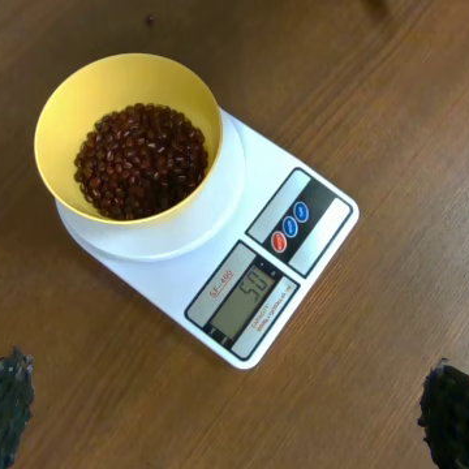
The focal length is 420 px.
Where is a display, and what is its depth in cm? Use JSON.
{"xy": [249, 293], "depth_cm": 30.5}
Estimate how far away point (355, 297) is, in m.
0.321
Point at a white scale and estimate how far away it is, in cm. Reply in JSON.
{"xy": [226, 265], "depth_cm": 30.7}
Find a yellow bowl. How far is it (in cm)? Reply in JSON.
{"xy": [130, 78], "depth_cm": 29.9}
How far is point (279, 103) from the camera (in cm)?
37.0
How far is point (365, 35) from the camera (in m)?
0.389
